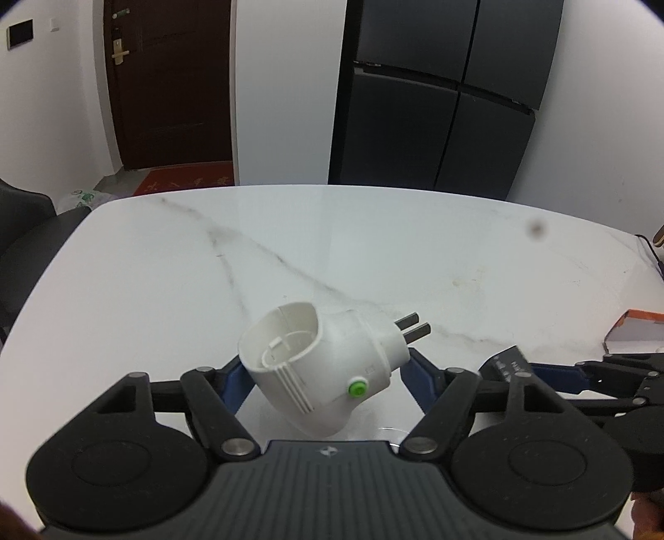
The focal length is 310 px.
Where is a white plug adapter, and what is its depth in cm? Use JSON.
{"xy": [314, 364], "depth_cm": 11.1}
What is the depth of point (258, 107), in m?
0.935
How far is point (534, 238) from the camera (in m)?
0.387
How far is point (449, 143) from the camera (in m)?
1.135
